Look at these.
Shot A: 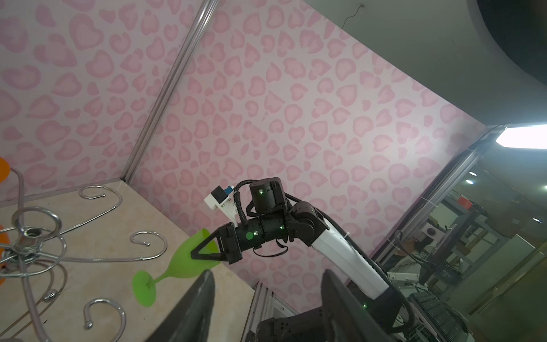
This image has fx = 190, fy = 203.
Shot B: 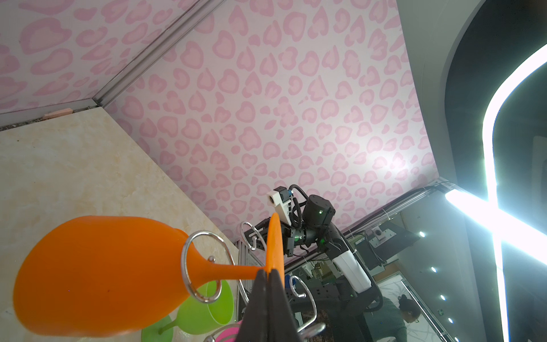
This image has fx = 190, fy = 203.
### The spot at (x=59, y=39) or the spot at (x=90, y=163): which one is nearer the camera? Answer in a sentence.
The closer one is the spot at (x=59, y=39).

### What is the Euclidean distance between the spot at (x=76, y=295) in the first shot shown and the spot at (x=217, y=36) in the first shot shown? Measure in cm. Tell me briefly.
Somewhere around 83.6cm.

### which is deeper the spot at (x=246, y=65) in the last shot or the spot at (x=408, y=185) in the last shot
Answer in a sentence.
The spot at (x=408, y=185) in the last shot sits farther back.

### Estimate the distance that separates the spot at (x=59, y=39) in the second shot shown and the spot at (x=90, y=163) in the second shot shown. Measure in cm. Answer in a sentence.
It comes to 24.6cm.

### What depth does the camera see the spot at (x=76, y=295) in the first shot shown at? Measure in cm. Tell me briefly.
About 43.3cm.

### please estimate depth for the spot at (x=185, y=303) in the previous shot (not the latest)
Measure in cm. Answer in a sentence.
It's 7.1cm away.

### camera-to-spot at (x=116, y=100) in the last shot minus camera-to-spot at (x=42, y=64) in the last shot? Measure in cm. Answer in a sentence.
Depth difference is 28.9cm.

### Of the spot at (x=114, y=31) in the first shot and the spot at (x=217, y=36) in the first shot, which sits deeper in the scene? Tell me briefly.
The spot at (x=217, y=36) in the first shot, I'd say.

